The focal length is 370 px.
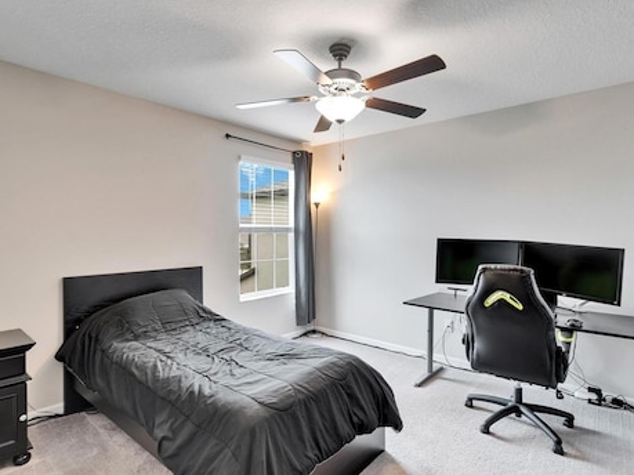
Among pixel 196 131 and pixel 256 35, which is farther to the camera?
pixel 196 131

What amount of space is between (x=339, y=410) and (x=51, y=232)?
7.99 feet

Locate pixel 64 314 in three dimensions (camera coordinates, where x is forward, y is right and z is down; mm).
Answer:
(2857, -1906, 576)

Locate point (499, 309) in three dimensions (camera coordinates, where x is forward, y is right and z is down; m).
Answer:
(2.39, 1.17, 0.46)

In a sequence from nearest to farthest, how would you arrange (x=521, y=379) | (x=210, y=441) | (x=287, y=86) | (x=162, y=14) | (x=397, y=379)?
(x=210, y=441) < (x=162, y=14) < (x=521, y=379) < (x=287, y=86) < (x=397, y=379)

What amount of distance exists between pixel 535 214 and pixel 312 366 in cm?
253

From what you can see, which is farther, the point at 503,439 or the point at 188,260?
the point at 188,260

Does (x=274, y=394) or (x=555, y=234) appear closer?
(x=274, y=394)

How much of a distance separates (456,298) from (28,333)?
3475 mm

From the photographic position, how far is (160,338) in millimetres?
2697

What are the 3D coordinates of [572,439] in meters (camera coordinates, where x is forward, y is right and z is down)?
(2.51, 1.70, 1.34)

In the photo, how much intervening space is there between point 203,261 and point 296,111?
175 centimetres

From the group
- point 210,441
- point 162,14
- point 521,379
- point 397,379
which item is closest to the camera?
point 210,441

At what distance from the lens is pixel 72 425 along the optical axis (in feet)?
8.79

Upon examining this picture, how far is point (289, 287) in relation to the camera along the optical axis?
484 cm

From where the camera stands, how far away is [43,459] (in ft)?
7.53

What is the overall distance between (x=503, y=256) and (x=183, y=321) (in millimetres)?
2763

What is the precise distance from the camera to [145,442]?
222 cm

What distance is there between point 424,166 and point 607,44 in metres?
1.92

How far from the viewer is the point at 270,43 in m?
2.27

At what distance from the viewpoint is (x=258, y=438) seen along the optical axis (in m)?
1.57

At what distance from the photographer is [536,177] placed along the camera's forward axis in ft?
10.9

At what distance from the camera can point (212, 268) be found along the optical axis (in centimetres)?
388
